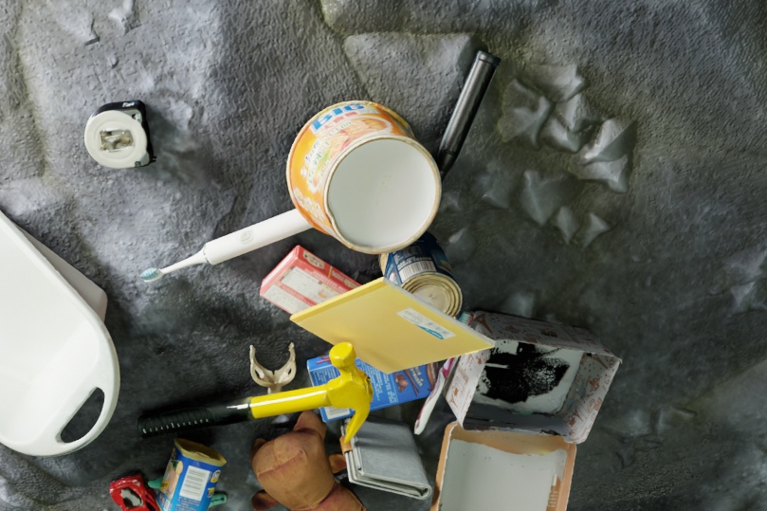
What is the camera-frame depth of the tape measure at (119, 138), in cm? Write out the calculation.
Edge pixels: (83, 136), (150, 136)
True span parallel to the image plane ≈ 6.8 cm
Span in the image = 150 − 83 = 67 px
Focal length ≈ 870 px
Distance from the camera = focal length × true span / span in the image = 870 × 6.8 / 67 = 88.3 cm
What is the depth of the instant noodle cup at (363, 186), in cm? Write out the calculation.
Edge pixels: (286, 177), (441, 177)
True span parallel to the image plane ≈ 15.9 cm
Span in the image = 441 − 286 = 155 px
Distance from the camera = focal length × true span / span in the image = 870 × 15.9 / 155 = 89.2 cm
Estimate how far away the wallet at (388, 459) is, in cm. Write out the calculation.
Edge pixels: (345, 459), (421, 459)
True span parallel to the image plane ≈ 9.5 cm
Span in the image = 421 − 345 = 76 px
Distance from the camera = focal length × true span / span in the image = 870 × 9.5 / 76 = 108.8 cm
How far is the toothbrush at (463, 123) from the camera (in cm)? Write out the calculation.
Edge pixels: (491, 53), (439, 173)
True span parallel to the image plane ≈ 13.8 cm
Span in the image = √((491 − 439)² + (173 − 53)²) = 131 px
Distance from the camera = focal length × true span / span in the image = 870 × 13.8 / 131 = 91.6 cm
